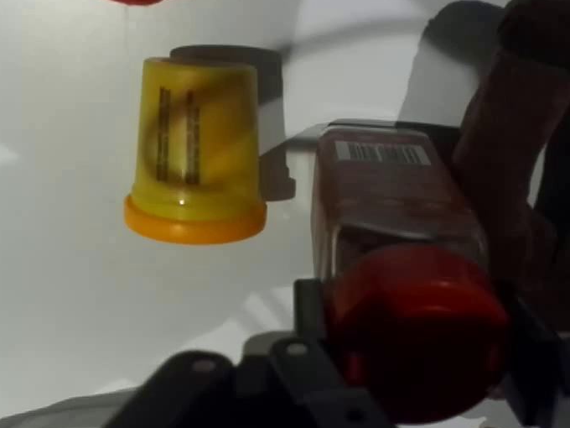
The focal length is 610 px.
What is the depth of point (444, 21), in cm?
21.6
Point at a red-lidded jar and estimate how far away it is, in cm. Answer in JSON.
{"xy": [418, 323], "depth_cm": 14.3}
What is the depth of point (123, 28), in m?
0.216
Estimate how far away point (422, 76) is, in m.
0.225
